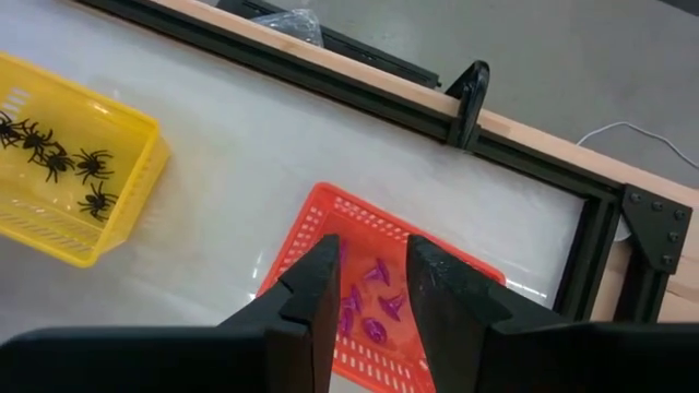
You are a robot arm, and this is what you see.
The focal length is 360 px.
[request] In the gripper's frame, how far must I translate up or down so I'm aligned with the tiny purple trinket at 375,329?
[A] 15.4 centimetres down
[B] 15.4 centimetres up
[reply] [A]
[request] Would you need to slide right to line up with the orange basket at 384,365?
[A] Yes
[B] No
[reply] [A]
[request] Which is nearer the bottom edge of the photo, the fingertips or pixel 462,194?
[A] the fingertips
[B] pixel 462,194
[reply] [A]
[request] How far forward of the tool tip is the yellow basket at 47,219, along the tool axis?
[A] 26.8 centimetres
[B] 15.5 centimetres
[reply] [B]
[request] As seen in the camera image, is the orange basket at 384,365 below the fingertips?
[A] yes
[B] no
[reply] [A]
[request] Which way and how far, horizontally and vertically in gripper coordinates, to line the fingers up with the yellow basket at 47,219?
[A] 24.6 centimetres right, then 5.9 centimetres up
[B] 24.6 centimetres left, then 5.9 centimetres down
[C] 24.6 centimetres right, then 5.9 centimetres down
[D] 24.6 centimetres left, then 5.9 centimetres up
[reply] [B]
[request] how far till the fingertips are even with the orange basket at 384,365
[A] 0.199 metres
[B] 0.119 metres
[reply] [B]
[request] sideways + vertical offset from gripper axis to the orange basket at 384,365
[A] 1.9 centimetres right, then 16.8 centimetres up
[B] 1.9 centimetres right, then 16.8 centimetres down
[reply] [B]
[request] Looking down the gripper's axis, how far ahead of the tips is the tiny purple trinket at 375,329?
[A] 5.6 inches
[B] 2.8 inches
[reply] [A]
